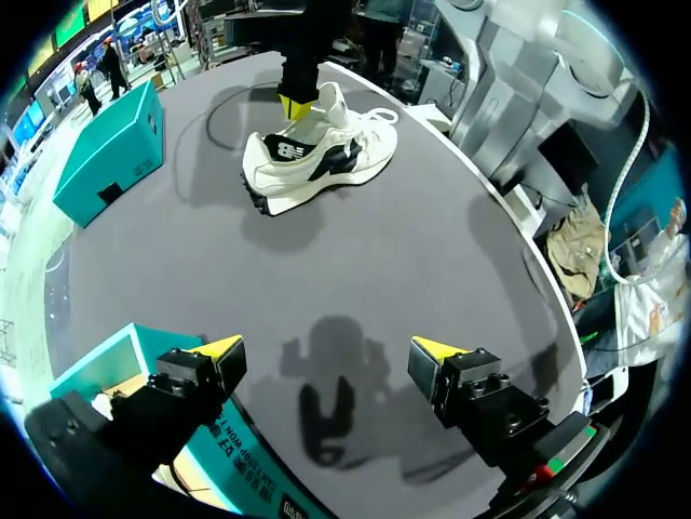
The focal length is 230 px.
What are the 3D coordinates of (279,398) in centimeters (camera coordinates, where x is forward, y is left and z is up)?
(24.6, 7.5, -17.8)

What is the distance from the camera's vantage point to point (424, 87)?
99.9 cm

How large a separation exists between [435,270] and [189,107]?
78.0 cm

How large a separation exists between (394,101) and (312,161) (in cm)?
45.4

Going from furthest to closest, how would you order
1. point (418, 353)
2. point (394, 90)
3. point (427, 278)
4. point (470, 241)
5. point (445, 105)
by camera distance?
point (394, 90) → point (445, 105) → point (470, 241) → point (427, 278) → point (418, 353)

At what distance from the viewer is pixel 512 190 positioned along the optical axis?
0.771m

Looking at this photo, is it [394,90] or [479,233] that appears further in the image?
[394,90]

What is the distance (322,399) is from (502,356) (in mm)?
300

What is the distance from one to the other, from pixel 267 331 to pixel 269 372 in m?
0.055

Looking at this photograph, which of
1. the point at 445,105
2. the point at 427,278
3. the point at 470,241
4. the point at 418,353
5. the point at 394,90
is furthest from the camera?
the point at 394,90

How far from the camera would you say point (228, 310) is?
282 mm

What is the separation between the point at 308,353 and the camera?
0.895 feet

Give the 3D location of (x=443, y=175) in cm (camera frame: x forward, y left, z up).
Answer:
(41.9, -21.9, 17.3)

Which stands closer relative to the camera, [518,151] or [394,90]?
[518,151]

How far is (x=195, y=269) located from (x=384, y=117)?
52.9 cm

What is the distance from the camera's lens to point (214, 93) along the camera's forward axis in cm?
50.0

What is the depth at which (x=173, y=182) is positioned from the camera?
357 mm

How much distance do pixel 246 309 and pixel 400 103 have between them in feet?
2.129

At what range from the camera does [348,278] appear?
1.036 ft

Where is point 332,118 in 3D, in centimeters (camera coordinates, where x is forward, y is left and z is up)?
(25.9, 0.8, 18.3)

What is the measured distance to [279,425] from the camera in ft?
0.756

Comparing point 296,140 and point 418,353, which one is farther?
point 296,140

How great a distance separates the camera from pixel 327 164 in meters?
0.310
